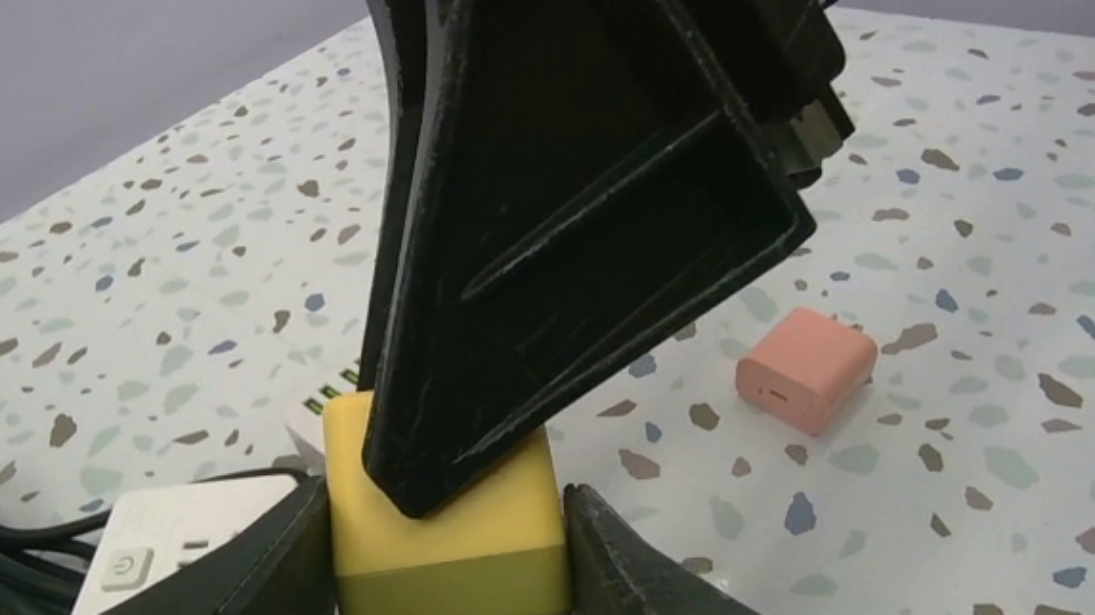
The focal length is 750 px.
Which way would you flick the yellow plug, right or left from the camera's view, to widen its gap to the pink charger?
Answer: left
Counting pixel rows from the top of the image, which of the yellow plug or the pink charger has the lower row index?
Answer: the pink charger
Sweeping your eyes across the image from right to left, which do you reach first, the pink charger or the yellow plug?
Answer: the pink charger
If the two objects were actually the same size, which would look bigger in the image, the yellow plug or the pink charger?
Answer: the yellow plug
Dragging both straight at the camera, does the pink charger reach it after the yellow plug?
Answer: yes
